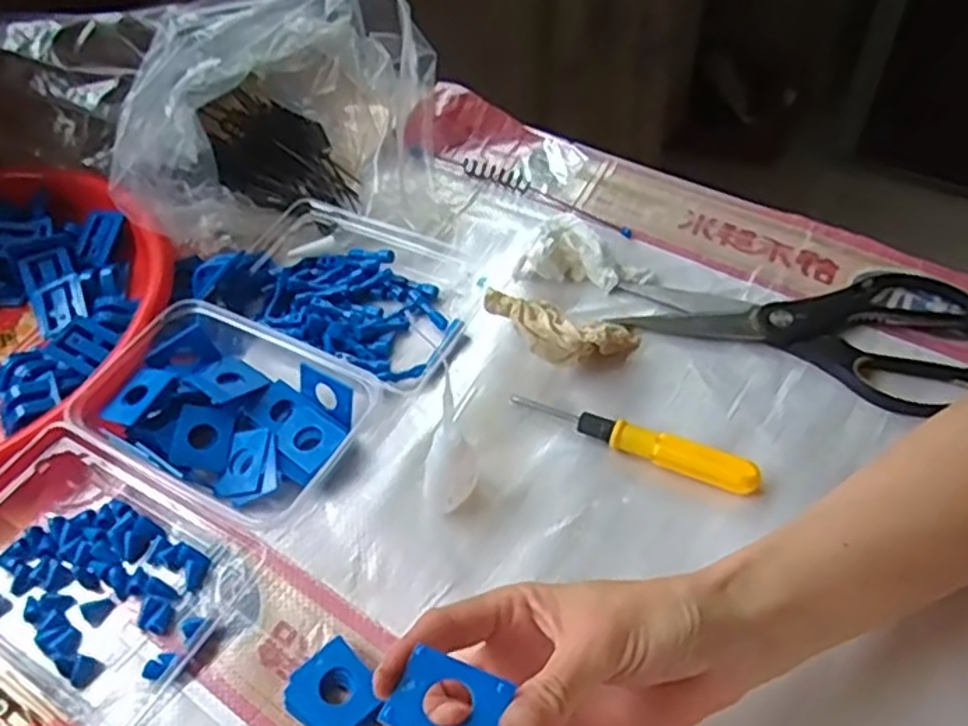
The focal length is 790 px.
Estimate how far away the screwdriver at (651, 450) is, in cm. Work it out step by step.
Edges: (511, 400), (762, 484)
True span parallel to the image plane ≈ 14.8 cm
Apparent span = √((762 − 511)² + (484 − 400)²) = 265 px
Depth = focal length × true span / apparent span = 790 × 14.8 / 265 = 44.1 cm
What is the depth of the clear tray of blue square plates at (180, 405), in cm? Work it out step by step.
Edges: (111, 359), (332, 470)
True span parallel to the image plane ≈ 14.8 cm
Apparent span = √((332 − 111)² + (470 − 359)²) = 247 px
Depth = focal length × true span / apparent span = 790 × 14.8 / 247 = 47.3 cm
